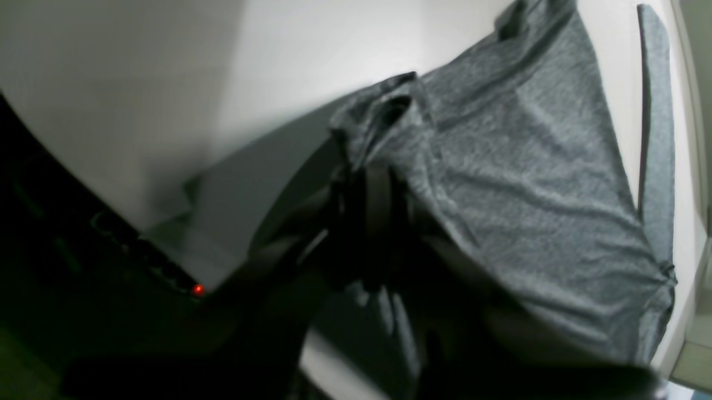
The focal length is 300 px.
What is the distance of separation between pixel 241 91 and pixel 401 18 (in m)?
0.116

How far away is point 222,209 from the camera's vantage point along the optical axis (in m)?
0.143

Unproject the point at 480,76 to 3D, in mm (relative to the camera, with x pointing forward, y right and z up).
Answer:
(211, 83, 88)

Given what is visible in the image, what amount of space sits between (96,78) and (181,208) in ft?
0.198

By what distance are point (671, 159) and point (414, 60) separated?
19.94 inches

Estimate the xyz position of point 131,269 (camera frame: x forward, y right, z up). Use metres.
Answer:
(0.125, -0.096, -0.028)

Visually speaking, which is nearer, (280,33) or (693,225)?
(280,33)

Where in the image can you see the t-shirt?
[529,166]

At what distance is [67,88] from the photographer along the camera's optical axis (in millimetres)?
114

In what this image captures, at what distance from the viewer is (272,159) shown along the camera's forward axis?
0.155 metres

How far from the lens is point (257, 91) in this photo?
15.2 cm

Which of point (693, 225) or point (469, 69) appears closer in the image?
point (469, 69)

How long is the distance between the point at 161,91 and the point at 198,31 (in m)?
0.033

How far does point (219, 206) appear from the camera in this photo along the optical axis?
143mm

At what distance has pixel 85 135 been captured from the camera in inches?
4.62

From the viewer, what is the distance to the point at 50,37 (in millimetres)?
111

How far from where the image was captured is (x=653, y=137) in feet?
1.347
